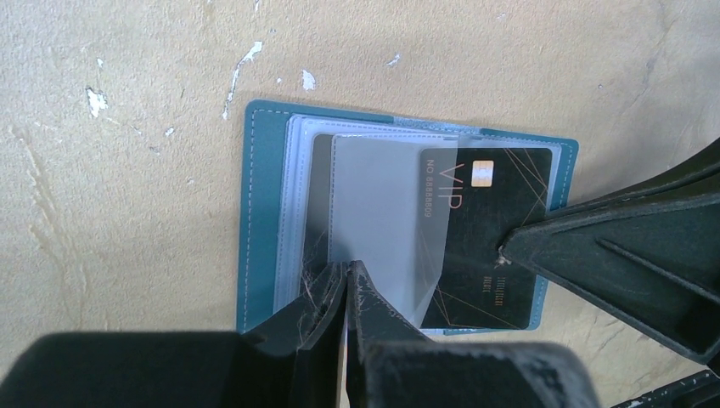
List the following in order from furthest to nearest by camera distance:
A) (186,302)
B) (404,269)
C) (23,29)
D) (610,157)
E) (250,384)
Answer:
(610,157)
(404,269)
(186,302)
(23,29)
(250,384)

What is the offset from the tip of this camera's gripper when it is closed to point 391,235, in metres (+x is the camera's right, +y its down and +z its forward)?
(0.019, -0.013, 0.012)

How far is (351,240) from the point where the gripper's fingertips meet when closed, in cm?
1.3

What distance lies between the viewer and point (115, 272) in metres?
0.13

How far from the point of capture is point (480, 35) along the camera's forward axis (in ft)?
0.52

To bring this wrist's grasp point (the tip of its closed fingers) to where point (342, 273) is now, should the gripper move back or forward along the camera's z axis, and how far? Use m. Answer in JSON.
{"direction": "back", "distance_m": 0.025}

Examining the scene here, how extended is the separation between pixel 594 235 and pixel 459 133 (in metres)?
0.07

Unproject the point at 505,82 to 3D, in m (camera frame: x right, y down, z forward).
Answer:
(0.065, -0.058, 0.168)

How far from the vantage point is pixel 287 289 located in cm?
15.4

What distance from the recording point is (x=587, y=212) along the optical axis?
14.6 centimetres

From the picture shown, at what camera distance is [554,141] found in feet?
0.60

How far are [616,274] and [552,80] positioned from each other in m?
0.10

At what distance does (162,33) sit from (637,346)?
0.33 meters

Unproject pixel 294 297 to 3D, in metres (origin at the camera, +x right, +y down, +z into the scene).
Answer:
(-0.030, 0.038, 0.155)

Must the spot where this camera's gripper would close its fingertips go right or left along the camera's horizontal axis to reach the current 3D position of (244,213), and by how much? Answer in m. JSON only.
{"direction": "left", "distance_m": 0.039}

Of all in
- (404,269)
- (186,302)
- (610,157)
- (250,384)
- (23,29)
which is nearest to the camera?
(250,384)

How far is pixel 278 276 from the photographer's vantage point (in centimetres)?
15.1

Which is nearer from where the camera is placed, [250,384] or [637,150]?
[250,384]

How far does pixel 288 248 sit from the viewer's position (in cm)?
14.9

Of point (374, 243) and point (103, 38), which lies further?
point (374, 243)

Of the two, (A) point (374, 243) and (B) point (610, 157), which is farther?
(B) point (610, 157)

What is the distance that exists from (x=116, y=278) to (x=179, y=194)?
3.9cm

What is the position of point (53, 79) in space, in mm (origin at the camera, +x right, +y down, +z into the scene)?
(-98, -40, 114)

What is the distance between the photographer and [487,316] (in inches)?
7.31

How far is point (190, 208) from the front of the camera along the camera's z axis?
0.14 m

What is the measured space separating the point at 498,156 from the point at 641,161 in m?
0.11

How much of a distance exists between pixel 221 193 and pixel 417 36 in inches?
3.97
